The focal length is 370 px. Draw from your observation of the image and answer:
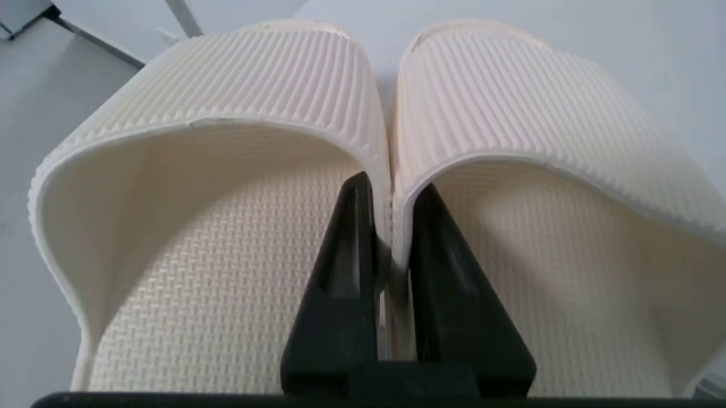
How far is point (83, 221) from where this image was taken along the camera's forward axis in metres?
0.151

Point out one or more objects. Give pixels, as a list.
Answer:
- white slippers (227, 249)

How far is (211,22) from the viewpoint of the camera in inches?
29.47

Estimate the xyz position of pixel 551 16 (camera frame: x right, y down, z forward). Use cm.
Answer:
(16.2, -15.6, 30.9)

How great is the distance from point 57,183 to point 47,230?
0.069ft

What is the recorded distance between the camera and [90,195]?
14.5cm

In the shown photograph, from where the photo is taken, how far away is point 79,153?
125 millimetres

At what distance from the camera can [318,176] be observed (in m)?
0.199

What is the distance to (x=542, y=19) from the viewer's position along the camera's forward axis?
1.015 ft

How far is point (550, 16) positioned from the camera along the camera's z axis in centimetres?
30.9

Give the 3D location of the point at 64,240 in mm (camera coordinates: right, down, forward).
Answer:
(-114, 15, 142)

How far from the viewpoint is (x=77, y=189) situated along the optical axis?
0.141 metres
